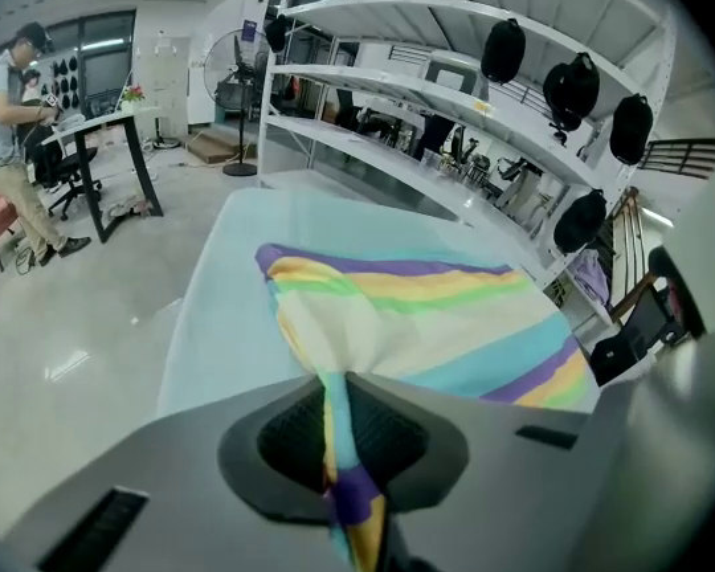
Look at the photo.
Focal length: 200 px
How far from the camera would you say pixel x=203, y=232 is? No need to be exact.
Roughly 41in.
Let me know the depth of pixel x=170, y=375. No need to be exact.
Roughly 4in.
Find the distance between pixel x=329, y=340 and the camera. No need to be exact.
Roughly 5in.
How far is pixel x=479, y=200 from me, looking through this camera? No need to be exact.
Roughly 42in.
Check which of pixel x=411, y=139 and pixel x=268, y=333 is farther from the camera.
Pixel x=411, y=139.
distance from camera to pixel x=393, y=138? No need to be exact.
Roughly 101in.
